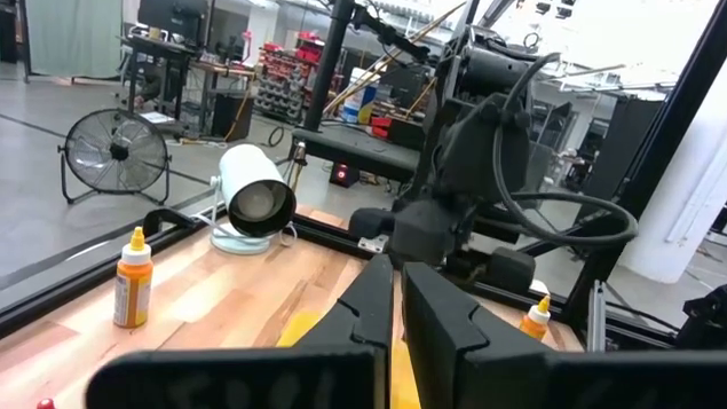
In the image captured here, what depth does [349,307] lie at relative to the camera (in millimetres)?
72

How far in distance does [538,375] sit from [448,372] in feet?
0.094

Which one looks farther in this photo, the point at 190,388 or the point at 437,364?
the point at 437,364

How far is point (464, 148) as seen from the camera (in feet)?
0.968

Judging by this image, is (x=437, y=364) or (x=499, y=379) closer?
(x=499, y=379)

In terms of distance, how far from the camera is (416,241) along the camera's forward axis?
31.8 cm

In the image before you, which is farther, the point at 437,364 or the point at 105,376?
the point at 437,364

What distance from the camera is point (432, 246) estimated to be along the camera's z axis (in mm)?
316

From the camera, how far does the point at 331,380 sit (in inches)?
1.36

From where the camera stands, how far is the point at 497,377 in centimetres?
4.9

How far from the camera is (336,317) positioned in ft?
0.217

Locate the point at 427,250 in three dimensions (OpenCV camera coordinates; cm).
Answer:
(5.5, 3.9, 31.5)

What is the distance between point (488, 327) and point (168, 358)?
0.052m

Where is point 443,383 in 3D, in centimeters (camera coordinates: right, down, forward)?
(1.5, 3.3, 6.8)

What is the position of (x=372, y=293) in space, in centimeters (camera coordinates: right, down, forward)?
(0.2, 1.9, 7.7)

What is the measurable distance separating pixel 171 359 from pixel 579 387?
0.039 metres

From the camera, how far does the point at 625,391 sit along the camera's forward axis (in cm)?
3.6

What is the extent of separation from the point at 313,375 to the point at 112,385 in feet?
0.062

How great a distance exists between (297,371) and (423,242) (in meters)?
0.289

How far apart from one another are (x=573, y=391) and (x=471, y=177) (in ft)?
0.875

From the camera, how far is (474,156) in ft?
0.971
